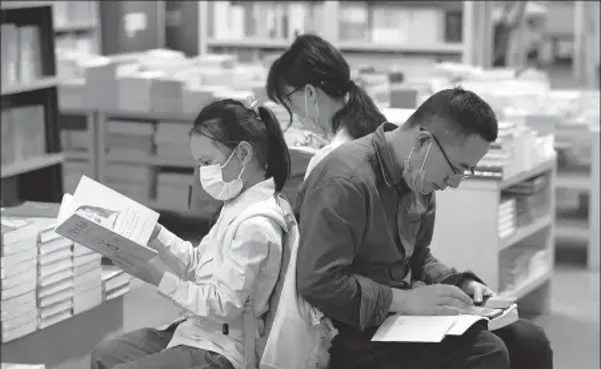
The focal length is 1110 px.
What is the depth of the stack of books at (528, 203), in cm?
503.5
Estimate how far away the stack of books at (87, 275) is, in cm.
432.8
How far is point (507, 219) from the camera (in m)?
4.68
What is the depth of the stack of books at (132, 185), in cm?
702.7
